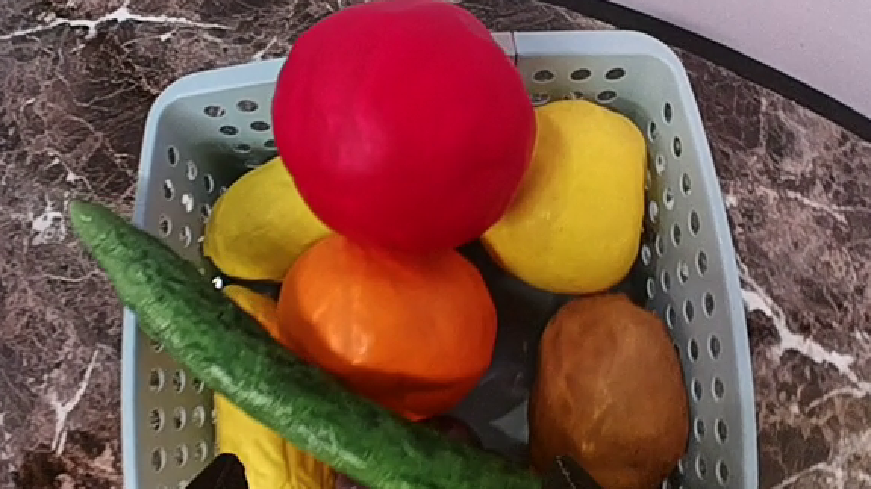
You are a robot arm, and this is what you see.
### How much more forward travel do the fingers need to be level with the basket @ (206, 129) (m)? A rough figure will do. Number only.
0.15

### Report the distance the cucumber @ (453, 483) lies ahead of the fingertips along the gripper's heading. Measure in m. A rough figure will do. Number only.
0.03

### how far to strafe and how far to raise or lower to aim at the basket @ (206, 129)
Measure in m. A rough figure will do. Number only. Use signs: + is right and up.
(-0.08, 0.03)

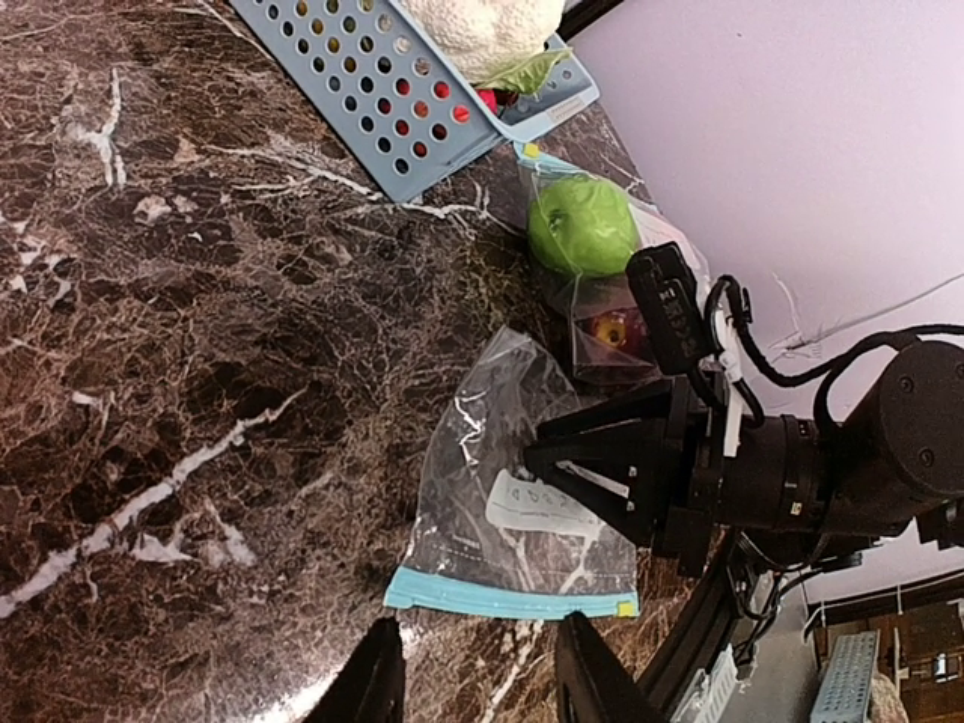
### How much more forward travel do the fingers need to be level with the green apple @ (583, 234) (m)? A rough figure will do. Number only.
0.25

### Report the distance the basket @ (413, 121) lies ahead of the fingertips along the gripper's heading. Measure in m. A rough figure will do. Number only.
0.20

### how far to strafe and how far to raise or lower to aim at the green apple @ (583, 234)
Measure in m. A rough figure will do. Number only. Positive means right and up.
(0.07, 0.04)

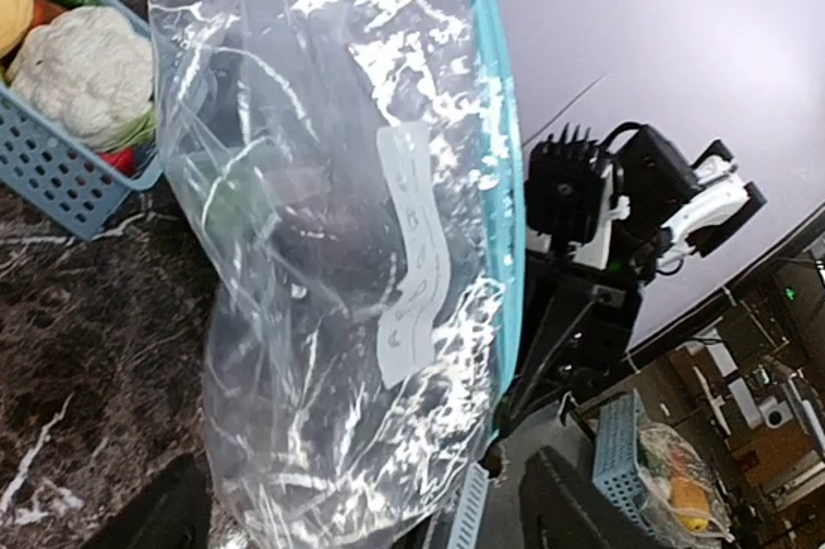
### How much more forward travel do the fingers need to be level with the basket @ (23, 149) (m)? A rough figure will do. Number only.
0.23

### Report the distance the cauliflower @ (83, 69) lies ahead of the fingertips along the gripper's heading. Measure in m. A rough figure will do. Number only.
0.24

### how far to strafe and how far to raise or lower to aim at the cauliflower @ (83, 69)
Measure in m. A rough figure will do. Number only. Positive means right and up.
(-0.18, 0.05)

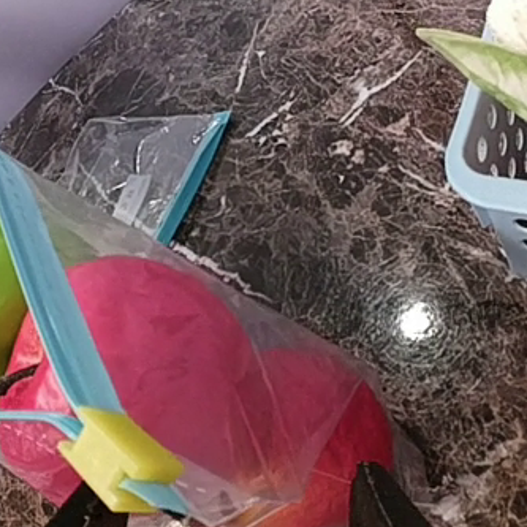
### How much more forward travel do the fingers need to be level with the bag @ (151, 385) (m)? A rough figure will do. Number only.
0.02

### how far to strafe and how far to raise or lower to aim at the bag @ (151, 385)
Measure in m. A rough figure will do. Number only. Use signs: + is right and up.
(-0.02, 0.01)

